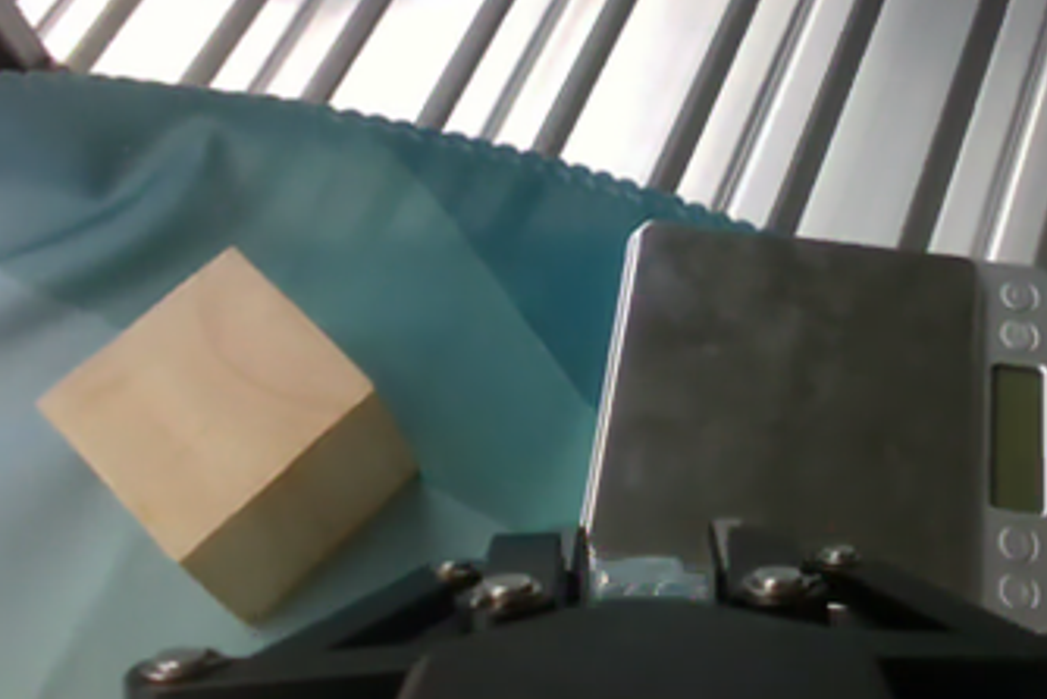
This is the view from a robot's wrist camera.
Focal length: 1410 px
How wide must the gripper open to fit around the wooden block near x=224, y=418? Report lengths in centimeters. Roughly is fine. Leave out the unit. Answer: 8
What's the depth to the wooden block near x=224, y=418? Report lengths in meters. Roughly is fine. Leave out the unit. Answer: 0.34
